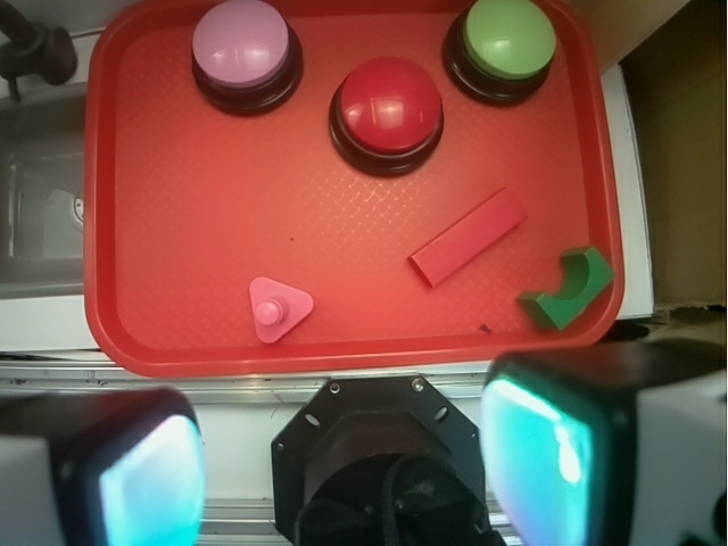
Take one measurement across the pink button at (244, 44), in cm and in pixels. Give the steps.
Actual size ≈ 7.0 cm
Edges: (192, 44), (288, 44)
Size in pixels = 288 - 192 = 96 px
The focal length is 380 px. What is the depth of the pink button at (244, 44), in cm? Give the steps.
Distance from the camera = focal length · actual size / size in pixels = 380 · 7.0 / 96 = 27.7 cm
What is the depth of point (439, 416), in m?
0.268
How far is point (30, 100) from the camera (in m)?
0.297
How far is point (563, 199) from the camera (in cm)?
29.2
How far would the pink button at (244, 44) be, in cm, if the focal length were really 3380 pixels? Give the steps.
Distance from the camera = focal length · actual size / size in pixels = 3380 · 7.0 / 96 = 246.5 cm
